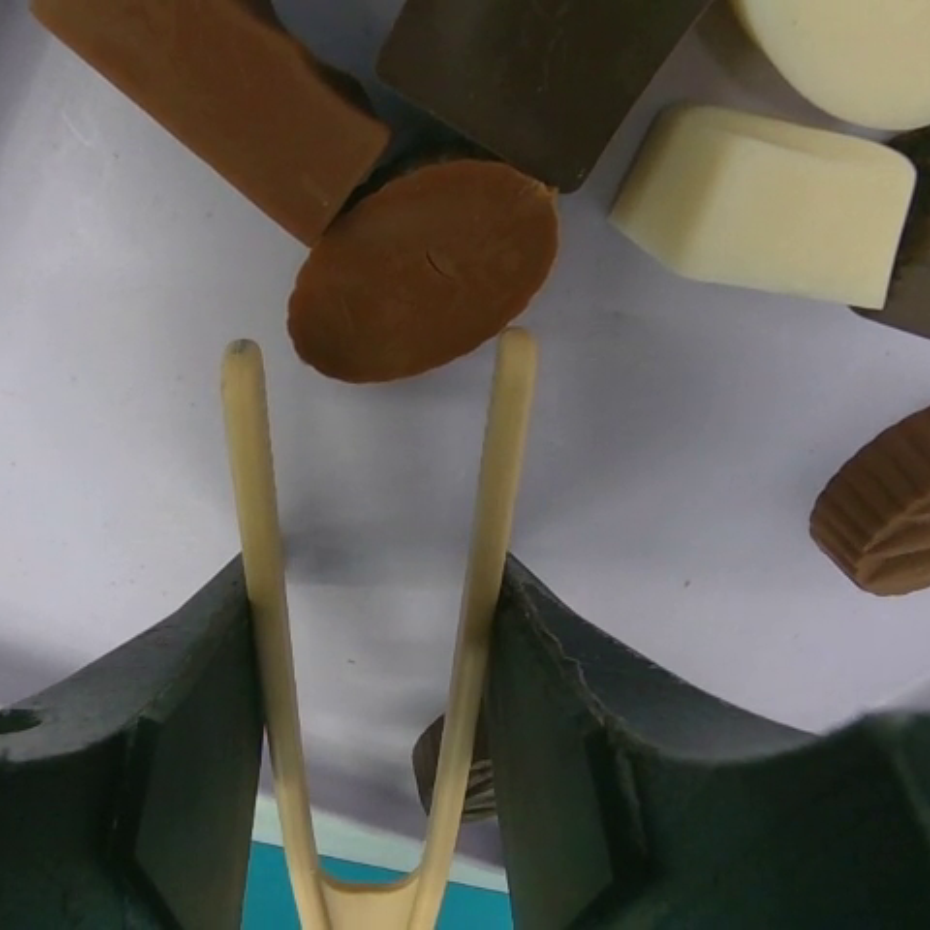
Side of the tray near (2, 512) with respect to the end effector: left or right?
left
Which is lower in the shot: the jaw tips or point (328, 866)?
point (328, 866)
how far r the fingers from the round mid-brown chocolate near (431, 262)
2.6in
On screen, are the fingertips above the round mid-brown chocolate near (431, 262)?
no
